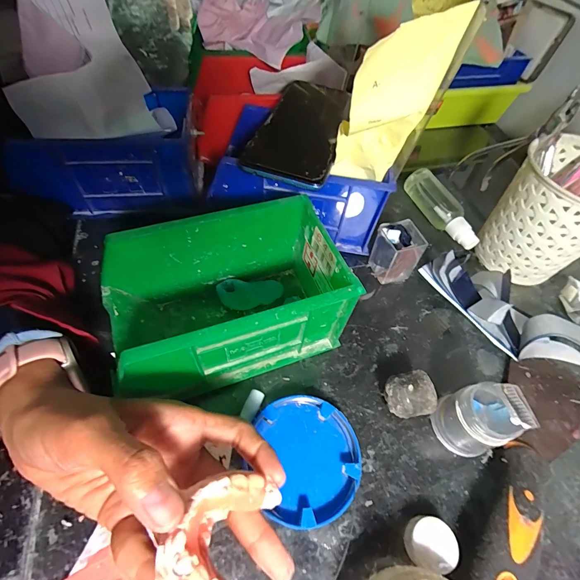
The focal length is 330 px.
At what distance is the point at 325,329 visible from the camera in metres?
0.262

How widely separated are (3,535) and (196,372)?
5.82 inches

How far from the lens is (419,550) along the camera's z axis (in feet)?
0.658

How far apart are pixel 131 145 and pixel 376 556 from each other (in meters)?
0.366

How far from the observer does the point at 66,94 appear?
279 mm

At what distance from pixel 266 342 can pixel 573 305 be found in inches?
11.59

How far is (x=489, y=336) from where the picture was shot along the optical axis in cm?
30.5

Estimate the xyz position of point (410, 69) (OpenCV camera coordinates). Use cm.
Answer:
(7.7, -14.2, 21.2)

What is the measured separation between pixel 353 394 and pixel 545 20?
1.808ft

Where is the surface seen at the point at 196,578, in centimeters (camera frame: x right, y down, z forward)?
(-3.5, 10.9, 12.4)

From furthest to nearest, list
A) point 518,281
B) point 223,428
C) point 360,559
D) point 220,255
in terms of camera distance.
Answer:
point 518,281
point 220,255
point 360,559
point 223,428

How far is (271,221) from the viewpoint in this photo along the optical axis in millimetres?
263

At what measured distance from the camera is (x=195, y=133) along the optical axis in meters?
0.338

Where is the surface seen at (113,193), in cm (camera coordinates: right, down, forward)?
(-17.8, -9.7, 33.2)

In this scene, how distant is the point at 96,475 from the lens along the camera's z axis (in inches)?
6.84

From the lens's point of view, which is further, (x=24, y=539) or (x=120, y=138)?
(x=120, y=138)

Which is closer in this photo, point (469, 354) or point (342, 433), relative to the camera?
point (342, 433)

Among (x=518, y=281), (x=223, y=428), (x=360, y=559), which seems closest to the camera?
(x=223, y=428)

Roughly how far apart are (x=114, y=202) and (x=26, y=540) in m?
0.282

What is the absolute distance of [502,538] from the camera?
198mm

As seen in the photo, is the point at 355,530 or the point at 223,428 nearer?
the point at 223,428

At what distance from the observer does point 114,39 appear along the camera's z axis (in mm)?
327

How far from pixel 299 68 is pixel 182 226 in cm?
25.8
